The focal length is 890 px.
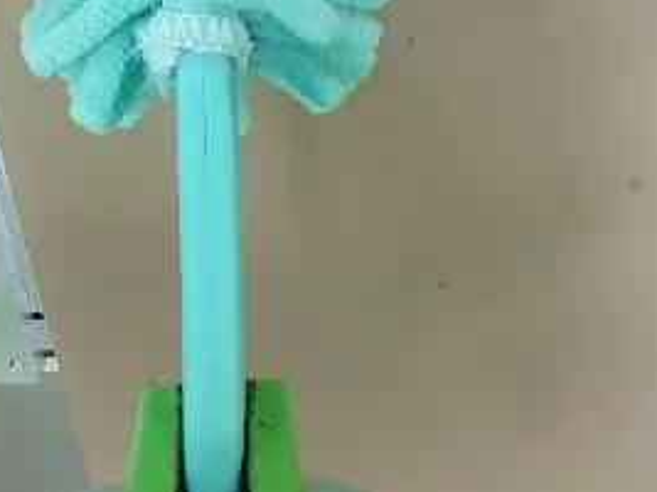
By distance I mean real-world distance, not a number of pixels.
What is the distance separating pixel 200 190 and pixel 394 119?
222mm

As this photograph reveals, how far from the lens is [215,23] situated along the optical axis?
5.07 inches

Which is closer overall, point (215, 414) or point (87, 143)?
point (215, 414)

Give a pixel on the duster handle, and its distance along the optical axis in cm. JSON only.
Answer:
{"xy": [212, 232], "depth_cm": 13.0}

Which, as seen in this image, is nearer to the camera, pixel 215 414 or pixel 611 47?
pixel 215 414

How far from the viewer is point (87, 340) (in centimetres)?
40.2

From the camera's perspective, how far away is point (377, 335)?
0.385m

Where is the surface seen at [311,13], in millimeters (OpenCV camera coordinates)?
(-2, -36, 137)

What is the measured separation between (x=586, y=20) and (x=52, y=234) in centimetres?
24.1

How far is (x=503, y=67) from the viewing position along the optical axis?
13.00 inches

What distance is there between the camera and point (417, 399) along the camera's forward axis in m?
0.397

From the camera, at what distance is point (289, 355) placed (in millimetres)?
394

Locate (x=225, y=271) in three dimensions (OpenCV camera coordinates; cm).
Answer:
(-1.5, 0.4, 13.0)

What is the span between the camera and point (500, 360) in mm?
384

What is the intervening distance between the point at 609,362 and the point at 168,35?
0.996 feet

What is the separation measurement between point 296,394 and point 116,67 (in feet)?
0.926

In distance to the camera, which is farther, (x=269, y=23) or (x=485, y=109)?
(x=485, y=109)

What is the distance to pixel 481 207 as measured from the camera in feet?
1.165
